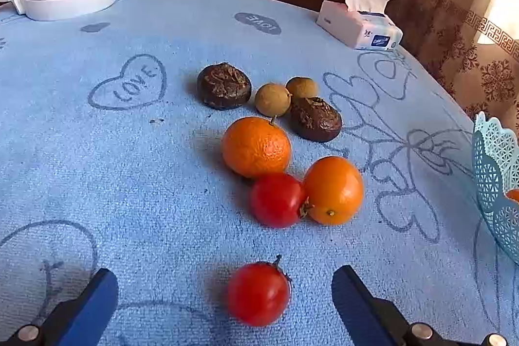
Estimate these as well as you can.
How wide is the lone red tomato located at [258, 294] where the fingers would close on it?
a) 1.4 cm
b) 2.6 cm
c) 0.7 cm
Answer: b
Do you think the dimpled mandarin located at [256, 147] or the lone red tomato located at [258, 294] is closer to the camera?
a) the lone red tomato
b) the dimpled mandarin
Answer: a
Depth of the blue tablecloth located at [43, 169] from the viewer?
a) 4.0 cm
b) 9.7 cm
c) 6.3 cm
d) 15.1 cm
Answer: d
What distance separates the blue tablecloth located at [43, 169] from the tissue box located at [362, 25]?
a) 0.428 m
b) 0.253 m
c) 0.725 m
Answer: a
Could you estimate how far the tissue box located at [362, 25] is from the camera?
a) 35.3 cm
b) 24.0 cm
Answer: a
